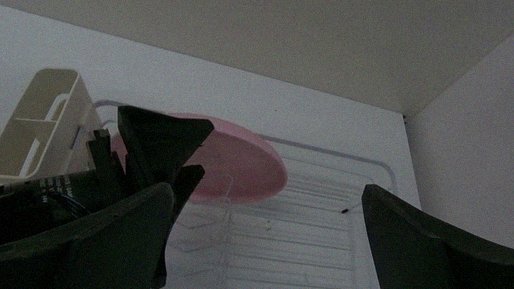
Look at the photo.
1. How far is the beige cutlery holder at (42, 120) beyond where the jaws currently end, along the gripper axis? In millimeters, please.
141
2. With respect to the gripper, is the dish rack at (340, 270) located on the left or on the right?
right
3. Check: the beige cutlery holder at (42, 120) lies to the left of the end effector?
Yep.
